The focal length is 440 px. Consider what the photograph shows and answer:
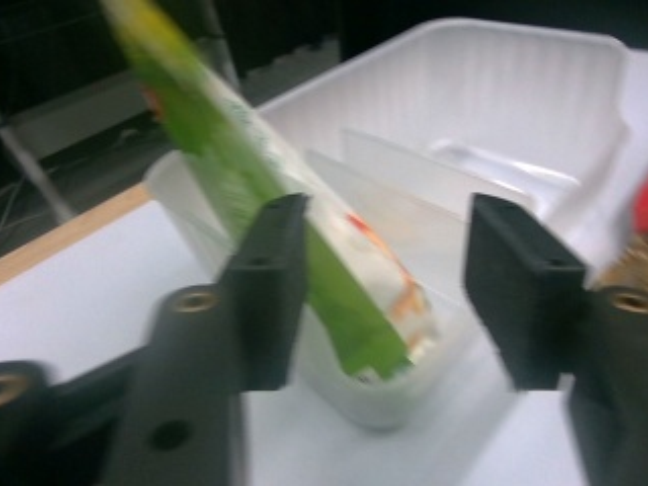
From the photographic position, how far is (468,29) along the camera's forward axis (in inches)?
11.30

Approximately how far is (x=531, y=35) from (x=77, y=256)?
335mm

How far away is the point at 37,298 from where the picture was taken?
294 mm

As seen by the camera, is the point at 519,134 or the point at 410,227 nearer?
the point at 410,227

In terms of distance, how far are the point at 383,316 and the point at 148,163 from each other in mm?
1860

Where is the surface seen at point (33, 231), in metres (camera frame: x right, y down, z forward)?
(-0.985, -0.038, 1.570)

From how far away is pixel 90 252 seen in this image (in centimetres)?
32.3

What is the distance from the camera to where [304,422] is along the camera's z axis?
198mm

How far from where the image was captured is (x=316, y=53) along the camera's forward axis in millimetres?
2444

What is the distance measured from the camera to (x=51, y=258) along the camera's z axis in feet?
1.067

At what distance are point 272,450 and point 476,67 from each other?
26.8 cm

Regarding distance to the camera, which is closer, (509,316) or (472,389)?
(509,316)

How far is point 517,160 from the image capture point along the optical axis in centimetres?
31.1

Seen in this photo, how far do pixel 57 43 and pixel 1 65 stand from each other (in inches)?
7.61

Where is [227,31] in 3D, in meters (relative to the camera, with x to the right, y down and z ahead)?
(-0.441, -0.980, 2.068)

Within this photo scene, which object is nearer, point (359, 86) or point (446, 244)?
point (446, 244)

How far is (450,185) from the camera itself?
0.222 metres

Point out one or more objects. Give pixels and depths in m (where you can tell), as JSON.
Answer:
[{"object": "pouch", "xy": [264, 191]}, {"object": "bin", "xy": [495, 92], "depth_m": 0.297}, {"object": "thin divider", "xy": [416, 173], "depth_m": 0.236}]
